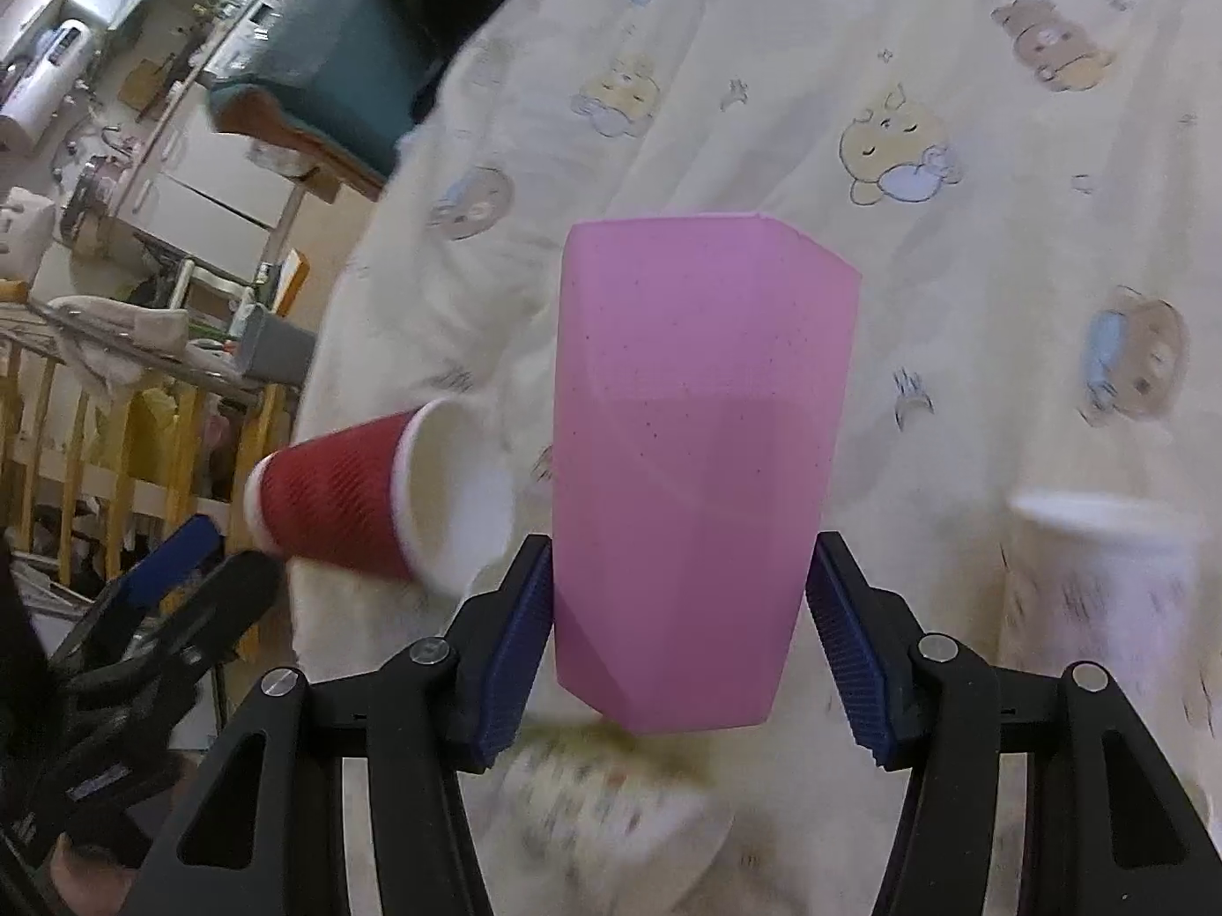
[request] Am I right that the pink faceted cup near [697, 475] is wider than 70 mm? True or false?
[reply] false
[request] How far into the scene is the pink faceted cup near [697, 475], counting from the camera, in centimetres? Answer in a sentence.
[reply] Looking through the camera, the pink faceted cup near [697, 475] is about 9.0 cm away.
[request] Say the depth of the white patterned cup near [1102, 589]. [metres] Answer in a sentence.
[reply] The distance from the camera to the white patterned cup near [1102, 589] is 0.101 m.
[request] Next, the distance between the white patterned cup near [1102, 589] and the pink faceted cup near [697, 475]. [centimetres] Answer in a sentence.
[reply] The Euclidean distance from the white patterned cup near [1102, 589] to the pink faceted cup near [697, 475] measures 11.0 cm.
